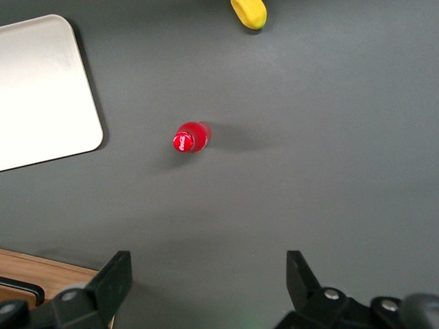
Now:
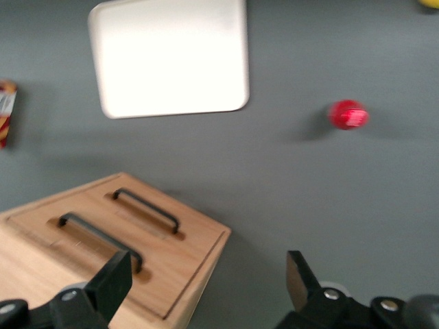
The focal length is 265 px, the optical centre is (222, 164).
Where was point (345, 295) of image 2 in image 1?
on the gripper
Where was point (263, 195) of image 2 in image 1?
[146, 232]
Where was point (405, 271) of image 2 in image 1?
hidden
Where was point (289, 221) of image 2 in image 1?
[179, 252]
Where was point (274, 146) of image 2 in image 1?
[144, 178]
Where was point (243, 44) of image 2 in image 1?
[87, 80]
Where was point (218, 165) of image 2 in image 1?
[91, 210]
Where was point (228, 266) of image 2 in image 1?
[129, 319]
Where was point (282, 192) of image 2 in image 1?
[164, 225]
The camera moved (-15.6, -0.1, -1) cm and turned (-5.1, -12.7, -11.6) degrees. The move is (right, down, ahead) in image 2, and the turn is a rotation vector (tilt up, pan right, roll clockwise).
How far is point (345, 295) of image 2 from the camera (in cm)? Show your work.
Match in image 1: it moves with the camera, so can't triangulate
Depth by eye ≈ 9.6 cm
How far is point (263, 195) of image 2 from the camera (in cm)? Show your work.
Match in image 1: (146, 232)
Lens distortion: small
Without the rotation = (146, 232) rotated by (5.1, 12.7, 11.6) degrees = (198, 195)
Shift in x = 198 - 263 = -65 px
Pixels from centre = 198 - 222 = -24 px
Depth = (focal length · move right - pixels from centre · move ahead) / shift = (265 · (-15.6) - (-24) · (-1)) / (-65) = (-4134 - 24) / (-65) = -4158 / (-65) = 64.0 cm
